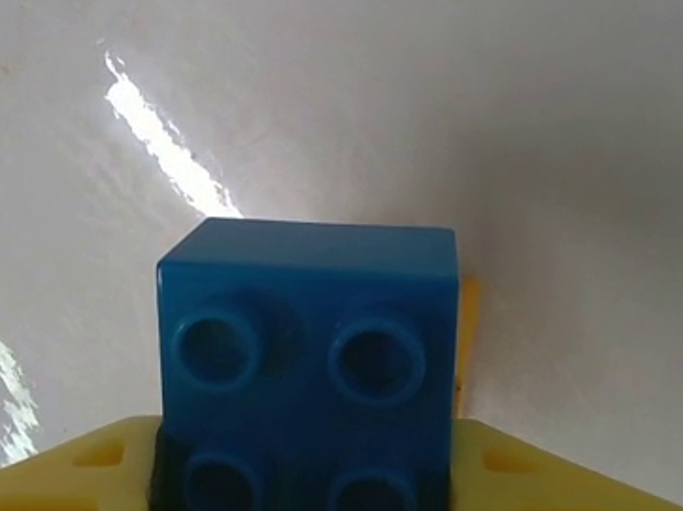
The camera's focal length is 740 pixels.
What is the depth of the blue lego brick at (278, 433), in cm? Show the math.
Real span ≈ 3.1 cm
Edge pixels: (161, 431), (449, 438)
Span in pixels = √((449 − 161)² + (438 − 431)²) = 288 px
Depth = focal length × real span / span in pixels = 740 × 3.1 / 288 = 8.0 cm
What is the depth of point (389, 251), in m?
0.082
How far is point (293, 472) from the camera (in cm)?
7.9
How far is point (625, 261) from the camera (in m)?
0.122
